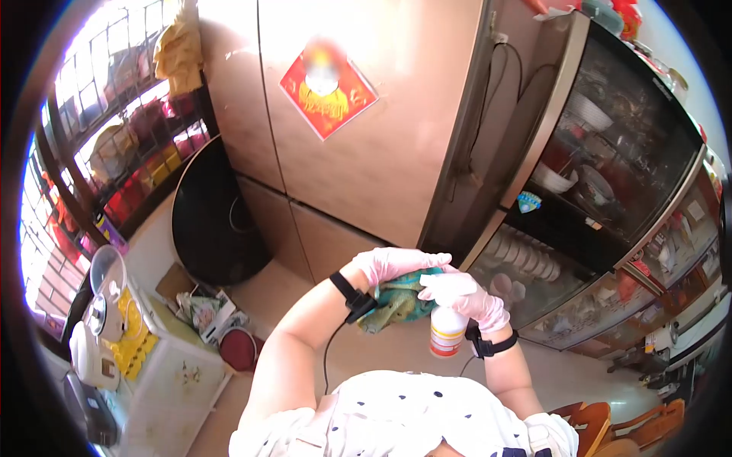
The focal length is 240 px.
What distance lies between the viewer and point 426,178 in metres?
0.539

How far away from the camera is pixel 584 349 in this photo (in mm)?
1146

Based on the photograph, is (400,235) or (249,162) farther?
(249,162)

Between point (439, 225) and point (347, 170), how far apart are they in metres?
0.966

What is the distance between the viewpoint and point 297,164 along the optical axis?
2.174 ft

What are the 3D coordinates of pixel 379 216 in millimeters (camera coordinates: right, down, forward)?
(-3, -44, 667)

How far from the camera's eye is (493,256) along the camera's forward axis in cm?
92.3

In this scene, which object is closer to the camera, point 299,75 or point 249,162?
point 299,75

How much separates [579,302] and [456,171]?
948 mm

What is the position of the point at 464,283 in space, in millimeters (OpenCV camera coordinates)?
(140, 86, 366)

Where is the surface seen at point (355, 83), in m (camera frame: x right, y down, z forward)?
(-0.049, -0.297, 0.400)

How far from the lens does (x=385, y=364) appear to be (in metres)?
1.324

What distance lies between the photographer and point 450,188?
116.1 centimetres

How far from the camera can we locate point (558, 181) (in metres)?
0.541

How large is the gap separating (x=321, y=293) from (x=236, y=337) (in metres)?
1.002

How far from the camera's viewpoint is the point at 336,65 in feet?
1.257

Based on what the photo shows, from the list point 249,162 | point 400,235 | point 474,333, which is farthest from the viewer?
point 249,162

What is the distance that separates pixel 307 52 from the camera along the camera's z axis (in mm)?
381

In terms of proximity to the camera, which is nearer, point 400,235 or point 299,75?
point 299,75

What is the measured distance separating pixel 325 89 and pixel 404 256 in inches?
15.37

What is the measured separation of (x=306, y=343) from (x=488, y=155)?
3.352ft

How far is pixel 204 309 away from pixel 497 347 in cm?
117.8

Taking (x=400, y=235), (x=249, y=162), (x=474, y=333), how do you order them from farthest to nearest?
(x=249, y=162) → (x=400, y=235) → (x=474, y=333)
